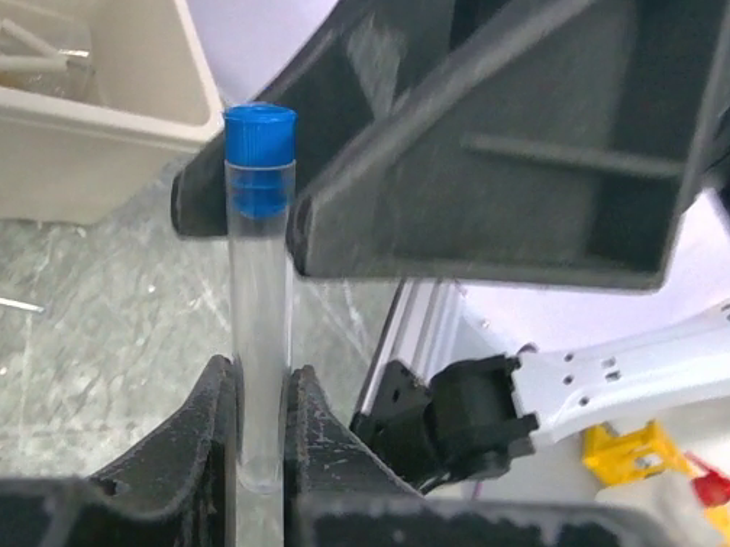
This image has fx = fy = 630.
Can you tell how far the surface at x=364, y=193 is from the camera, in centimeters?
Somewhere near 9.4 cm.
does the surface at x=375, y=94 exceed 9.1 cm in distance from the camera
Yes.
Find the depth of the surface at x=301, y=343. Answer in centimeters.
Maybe 56.7 cm.
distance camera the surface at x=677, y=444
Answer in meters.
It's roughly 0.874 m from the lens.
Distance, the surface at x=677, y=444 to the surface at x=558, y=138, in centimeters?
approx 88.3 cm
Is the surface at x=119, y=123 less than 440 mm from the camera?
Yes.
